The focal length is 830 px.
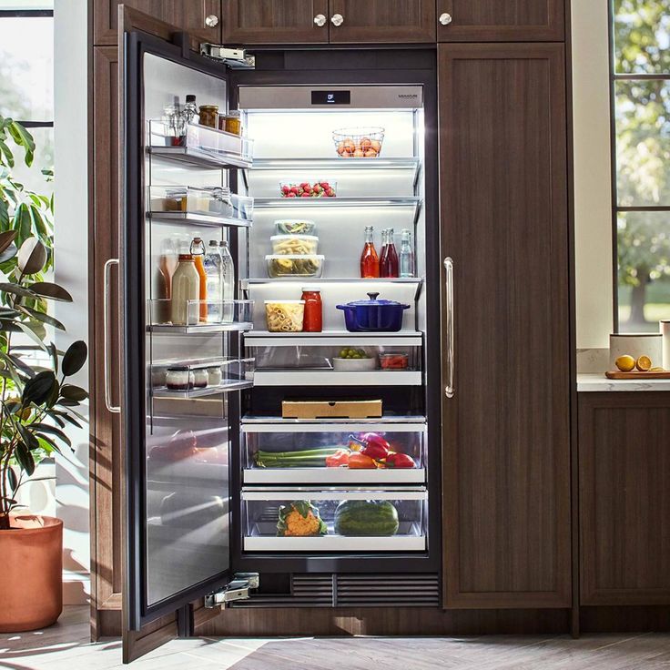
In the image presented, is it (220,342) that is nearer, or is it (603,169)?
(220,342)

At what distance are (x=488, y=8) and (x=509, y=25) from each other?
10cm

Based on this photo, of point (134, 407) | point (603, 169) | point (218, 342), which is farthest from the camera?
point (603, 169)

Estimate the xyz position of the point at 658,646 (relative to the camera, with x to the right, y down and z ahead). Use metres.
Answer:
(1.19, 1.15, 3.05)

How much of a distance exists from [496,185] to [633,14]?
1368 millimetres

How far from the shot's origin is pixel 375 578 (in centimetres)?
313

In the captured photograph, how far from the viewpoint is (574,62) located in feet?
12.1

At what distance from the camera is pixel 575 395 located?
3.07 meters

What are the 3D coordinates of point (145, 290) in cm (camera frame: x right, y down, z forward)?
(-62, -14, 270)

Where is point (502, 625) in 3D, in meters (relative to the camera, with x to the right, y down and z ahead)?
(0.64, 1.12, 3.17)

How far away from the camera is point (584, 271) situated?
368 centimetres

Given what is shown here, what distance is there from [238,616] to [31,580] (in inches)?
32.2

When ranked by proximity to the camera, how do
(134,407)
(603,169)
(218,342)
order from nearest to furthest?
(134,407), (218,342), (603,169)

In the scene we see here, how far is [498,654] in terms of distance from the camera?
2.98 metres

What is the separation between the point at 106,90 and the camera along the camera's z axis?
3027 millimetres

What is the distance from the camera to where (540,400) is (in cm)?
307

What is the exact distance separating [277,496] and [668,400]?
1.51 metres

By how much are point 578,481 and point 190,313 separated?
155 centimetres

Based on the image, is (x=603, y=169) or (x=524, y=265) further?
(x=603, y=169)

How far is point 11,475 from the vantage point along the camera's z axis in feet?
10.8

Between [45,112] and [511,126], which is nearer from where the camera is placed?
[511,126]

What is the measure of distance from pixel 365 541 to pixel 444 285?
3.34ft

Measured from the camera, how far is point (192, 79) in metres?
2.92
